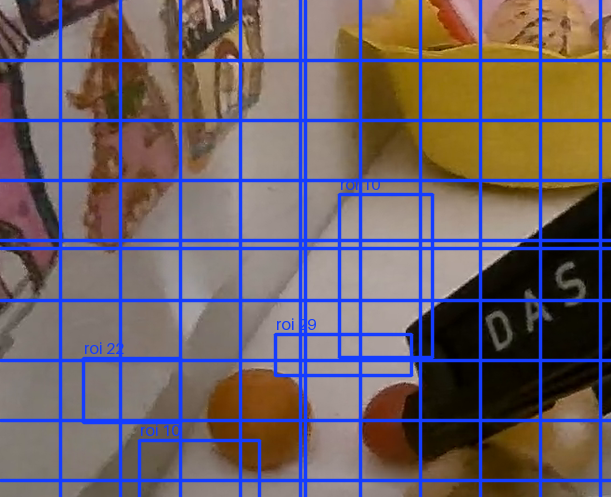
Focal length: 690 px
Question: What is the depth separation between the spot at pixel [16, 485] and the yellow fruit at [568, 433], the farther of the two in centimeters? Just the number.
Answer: 3.4

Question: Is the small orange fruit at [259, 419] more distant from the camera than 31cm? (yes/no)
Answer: no

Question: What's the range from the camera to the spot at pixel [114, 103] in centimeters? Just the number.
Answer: 16.8

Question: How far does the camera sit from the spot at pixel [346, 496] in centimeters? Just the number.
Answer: 19.3

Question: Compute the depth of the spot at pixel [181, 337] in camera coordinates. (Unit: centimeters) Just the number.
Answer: 20.7

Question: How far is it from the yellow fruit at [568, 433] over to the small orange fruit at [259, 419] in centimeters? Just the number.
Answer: 8.9

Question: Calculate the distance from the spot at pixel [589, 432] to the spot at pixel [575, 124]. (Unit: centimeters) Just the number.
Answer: 20.7

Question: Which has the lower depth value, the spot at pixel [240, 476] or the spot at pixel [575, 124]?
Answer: spot at pixel [240, 476]

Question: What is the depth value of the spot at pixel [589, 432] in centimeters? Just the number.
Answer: 17.4

